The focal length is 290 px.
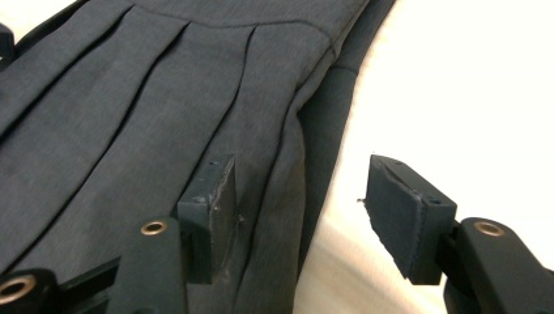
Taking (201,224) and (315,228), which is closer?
(201,224)

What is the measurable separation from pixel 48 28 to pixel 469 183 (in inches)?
11.60

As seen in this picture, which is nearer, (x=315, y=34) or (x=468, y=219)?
(x=468, y=219)

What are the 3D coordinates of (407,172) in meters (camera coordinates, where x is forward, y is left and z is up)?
(0.086, -0.040, -0.005)

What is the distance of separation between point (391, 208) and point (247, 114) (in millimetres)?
82

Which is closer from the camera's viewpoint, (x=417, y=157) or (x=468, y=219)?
(x=468, y=219)

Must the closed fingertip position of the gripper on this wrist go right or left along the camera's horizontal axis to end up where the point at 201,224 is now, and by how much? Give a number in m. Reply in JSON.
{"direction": "left", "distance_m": 0.027}

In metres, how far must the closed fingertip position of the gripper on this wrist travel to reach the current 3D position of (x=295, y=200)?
0.018

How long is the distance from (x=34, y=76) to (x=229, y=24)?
0.136 meters

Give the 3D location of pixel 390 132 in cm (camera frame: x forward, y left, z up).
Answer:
(15.7, -6.3, 1.3)

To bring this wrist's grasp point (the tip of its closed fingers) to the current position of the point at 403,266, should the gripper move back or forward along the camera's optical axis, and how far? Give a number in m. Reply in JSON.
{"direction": "back", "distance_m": 0.035}

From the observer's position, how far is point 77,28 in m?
0.202

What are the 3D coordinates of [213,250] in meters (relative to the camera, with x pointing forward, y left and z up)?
(0.072, 0.016, -0.024)

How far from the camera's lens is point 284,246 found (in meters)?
0.109

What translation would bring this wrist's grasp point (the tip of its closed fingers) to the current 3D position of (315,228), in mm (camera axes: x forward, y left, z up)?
(35, -11, -30)

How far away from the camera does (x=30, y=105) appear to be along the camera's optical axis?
18.3 centimetres

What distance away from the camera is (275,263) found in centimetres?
10.5

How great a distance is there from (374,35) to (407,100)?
2.04 inches

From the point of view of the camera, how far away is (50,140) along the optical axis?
173 mm

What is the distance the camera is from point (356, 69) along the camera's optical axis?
0.561ft

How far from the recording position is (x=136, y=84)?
6.91 inches

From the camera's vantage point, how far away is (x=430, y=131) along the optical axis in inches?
5.96

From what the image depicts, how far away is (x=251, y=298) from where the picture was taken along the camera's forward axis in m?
0.101

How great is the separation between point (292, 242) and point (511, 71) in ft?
0.511

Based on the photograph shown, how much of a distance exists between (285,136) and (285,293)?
0.209 feet
